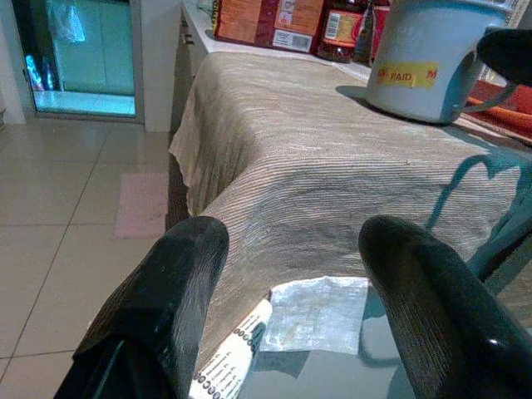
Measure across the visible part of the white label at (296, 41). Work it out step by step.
Physical span ≈ 6.8 cm
Endpoints: (273, 37), (310, 44)
Span in the image = √((310 - 273)² + (44 - 37)²) = 38 px
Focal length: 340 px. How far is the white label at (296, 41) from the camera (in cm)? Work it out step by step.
Distance from the camera = focal length · physical span / span in the image = 340 · 6.8 / 38 = 60.8 cm
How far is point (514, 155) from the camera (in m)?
0.234
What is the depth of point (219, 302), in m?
0.177
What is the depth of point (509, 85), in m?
0.225
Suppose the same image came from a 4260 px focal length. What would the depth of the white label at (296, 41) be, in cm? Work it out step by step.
Distance from the camera = focal length · physical span / span in the image = 4260 · 6.8 / 38 = 762.3 cm
